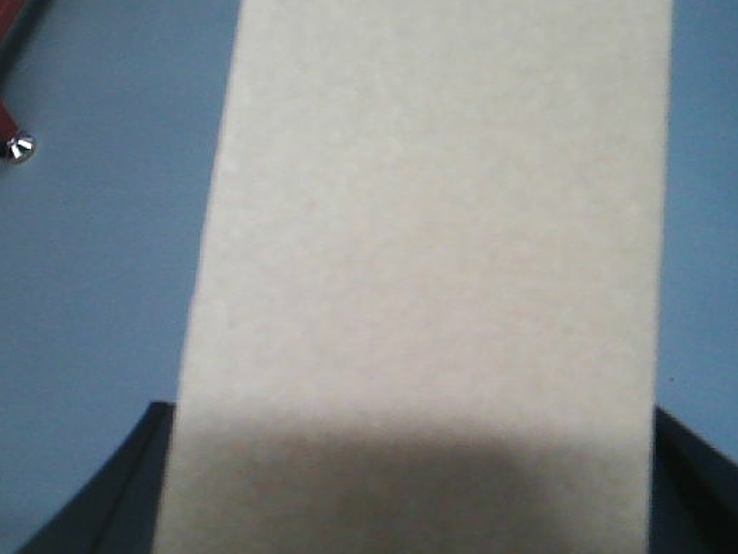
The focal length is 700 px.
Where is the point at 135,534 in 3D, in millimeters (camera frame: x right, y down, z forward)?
(-27, 30, 85)

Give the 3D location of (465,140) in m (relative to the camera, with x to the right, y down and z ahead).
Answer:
(0.012, -0.017, 0.085)

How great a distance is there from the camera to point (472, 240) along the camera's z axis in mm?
83

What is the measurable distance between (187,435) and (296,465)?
13 mm

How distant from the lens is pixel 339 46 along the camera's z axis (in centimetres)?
8.8

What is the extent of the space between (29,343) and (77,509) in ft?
3.862

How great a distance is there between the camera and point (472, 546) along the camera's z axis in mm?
79

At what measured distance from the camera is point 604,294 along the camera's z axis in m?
0.082

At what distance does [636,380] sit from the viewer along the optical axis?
81 mm

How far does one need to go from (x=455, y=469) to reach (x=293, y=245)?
0.106 feet

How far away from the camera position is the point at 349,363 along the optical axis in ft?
0.270

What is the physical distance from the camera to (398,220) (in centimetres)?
8.5

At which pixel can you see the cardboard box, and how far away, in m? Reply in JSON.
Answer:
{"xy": [431, 221], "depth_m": 0.084}

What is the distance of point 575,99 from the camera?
8.5 centimetres

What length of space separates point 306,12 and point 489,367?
5.0 centimetres

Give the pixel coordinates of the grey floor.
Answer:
(64, 264)
